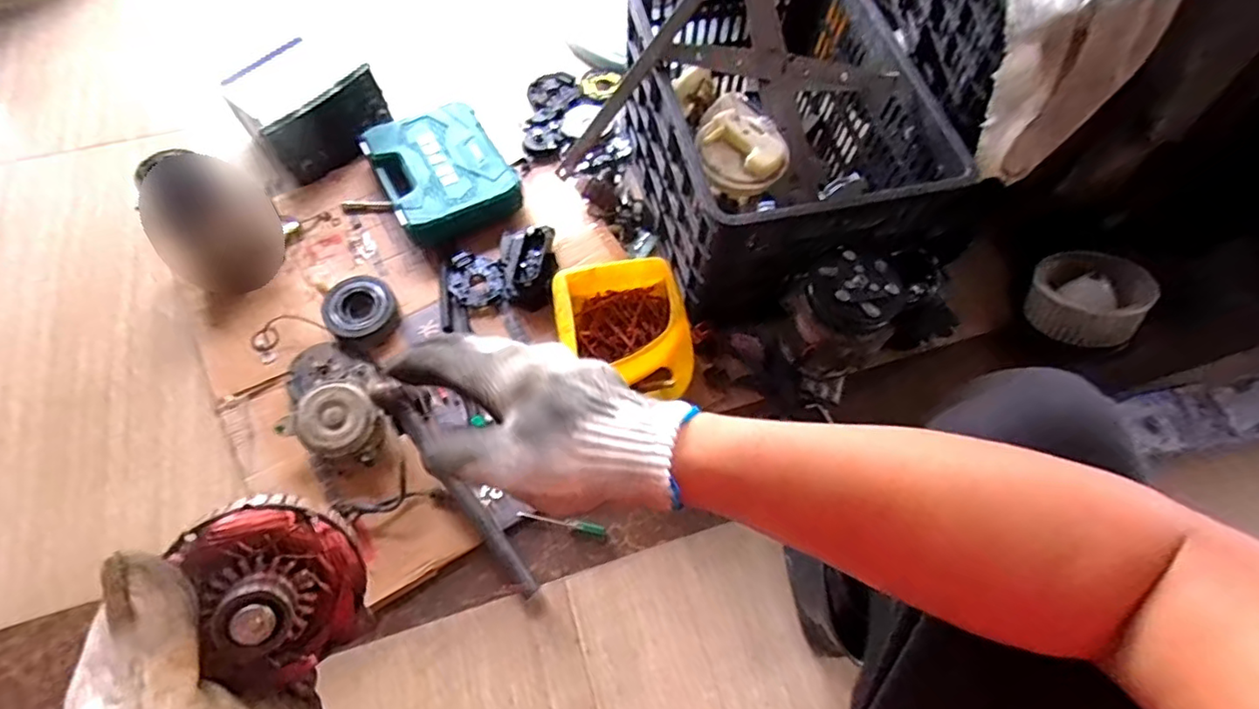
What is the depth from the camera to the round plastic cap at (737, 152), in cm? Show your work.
Edges: (704, 111), (775, 182)
Physical size across the view ≈ 13.2 cm
Apparent size = √((775 - 704)² + (182 - 111)²) = 100 px
Focal length ≈ 580 px
Distance from the camera = focal length × physical size / apparent size = 580 × 13.2 / 100 = 76.6 cm
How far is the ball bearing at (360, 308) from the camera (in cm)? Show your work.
Edges: (320, 312), (399, 312)
Physical size across the view ≈ 11.9 cm
Apparent size = 399 - 320 = 79 px
Distance from the camera = focal length × physical size / apparent size = 580 × 11.9 / 79 = 87.4 cm
